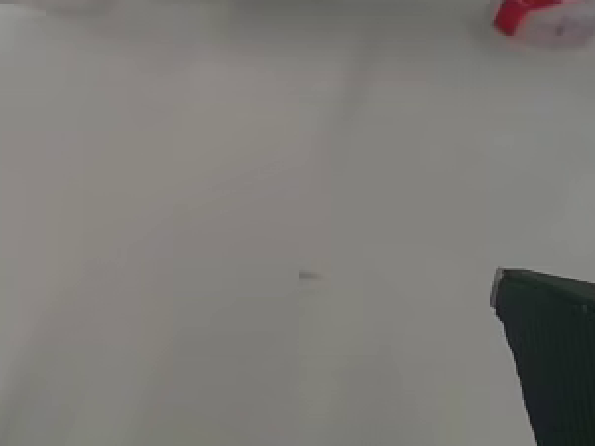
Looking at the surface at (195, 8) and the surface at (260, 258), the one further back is the surface at (195, 8).
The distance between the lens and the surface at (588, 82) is 32cm.
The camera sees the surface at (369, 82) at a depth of 30cm.
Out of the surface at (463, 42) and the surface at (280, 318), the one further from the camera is the surface at (463, 42).
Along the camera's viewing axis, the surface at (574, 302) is 9cm out.
